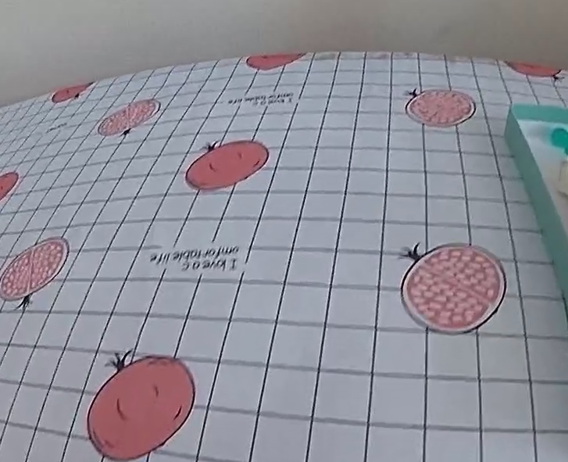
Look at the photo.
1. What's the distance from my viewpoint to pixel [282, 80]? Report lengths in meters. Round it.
0.50
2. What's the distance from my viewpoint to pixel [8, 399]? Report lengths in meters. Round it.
0.27
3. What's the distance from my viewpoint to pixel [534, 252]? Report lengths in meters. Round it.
0.29
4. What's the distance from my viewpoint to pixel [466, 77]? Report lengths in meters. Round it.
0.46
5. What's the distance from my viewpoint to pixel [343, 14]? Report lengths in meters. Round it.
0.57
